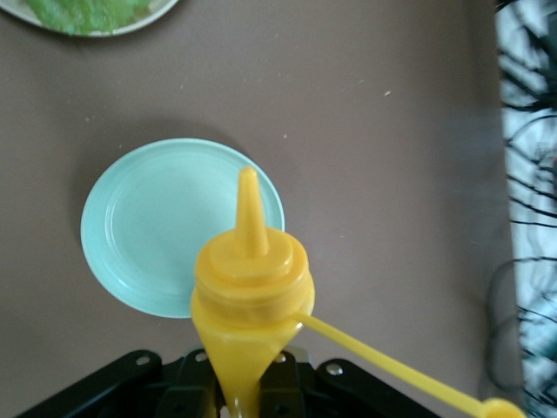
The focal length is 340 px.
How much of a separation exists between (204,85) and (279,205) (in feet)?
0.457

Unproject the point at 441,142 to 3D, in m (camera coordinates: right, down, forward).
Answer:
(0.203, -0.086, 0.423)

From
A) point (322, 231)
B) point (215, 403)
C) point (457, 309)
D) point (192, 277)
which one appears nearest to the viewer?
point (215, 403)

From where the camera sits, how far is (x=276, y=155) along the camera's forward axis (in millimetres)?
366

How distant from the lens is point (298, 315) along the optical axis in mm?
119

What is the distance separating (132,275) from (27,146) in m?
0.155

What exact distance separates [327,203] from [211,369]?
1.025ft

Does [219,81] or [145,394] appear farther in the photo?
[219,81]

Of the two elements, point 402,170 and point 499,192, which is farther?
point 499,192

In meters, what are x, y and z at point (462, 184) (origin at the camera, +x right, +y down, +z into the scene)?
(0.248, -0.036, 0.457)

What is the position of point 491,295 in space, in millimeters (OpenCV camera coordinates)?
(358, 145, 568)

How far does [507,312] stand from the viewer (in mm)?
599

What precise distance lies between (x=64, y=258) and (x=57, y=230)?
3.1 cm

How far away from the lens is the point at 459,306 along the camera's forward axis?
553 millimetres

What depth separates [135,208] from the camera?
1.099 feet

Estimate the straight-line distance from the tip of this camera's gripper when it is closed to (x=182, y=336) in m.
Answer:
0.293

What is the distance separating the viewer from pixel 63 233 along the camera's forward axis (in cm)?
33.0

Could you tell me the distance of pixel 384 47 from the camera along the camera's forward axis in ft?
1.173

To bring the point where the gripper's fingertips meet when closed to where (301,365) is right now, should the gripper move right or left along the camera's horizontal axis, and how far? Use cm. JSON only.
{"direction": "right", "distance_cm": 1.8}

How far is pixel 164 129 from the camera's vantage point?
0.322 meters

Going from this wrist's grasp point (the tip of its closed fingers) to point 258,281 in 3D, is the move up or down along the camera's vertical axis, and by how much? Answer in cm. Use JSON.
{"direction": "up", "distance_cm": 3.6}

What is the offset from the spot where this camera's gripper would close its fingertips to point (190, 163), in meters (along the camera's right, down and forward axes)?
(-0.078, -0.106, 0.167)

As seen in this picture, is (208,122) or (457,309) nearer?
(208,122)

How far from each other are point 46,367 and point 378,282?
42.3cm

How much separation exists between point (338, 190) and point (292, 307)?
0.301 m

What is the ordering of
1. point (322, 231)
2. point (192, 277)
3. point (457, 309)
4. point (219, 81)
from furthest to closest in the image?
point (457, 309)
point (322, 231)
point (192, 277)
point (219, 81)

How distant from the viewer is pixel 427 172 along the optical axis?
0.433m
